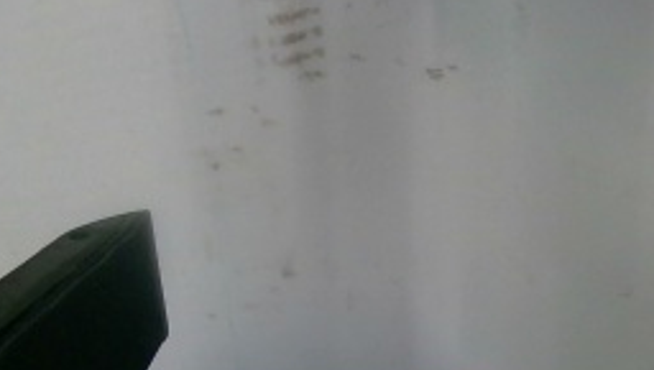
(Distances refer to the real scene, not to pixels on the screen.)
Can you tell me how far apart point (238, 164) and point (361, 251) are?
0.088 metres

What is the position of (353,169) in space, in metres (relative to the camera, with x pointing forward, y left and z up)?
(0.319, -0.016, 0.009)

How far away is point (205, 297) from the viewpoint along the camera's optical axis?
35.1 cm

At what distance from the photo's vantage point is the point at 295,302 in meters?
0.340

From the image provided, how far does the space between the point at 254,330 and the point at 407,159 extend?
5.66 inches

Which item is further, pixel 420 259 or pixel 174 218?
pixel 174 218

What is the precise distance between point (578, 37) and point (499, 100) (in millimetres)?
52

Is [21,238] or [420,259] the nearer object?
[420,259]

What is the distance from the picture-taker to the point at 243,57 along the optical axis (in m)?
0.321

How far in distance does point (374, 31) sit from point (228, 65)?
0.085 m

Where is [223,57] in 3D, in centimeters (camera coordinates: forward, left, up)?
(32.4, 5.7, 7.2)

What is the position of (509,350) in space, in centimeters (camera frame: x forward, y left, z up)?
(31.9, -11.0, -10.0)

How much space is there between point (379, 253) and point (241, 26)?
150mm

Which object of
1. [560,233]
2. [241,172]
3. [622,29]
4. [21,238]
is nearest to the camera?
[622,29]

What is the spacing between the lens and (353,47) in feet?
1.011

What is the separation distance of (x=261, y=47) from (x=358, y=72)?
56 millimetres

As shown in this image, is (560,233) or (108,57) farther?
(108,57)

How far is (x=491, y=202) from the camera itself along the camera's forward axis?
1.007 ft

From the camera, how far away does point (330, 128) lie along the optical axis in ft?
1.044

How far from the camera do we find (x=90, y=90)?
1.124 ft

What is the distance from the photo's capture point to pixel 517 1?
288 mm

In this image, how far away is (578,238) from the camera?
301 millimetres

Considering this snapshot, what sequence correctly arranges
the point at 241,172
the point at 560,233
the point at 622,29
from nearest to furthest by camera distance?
the point at 622,29 < the point at 560,233 < the point at 241,172
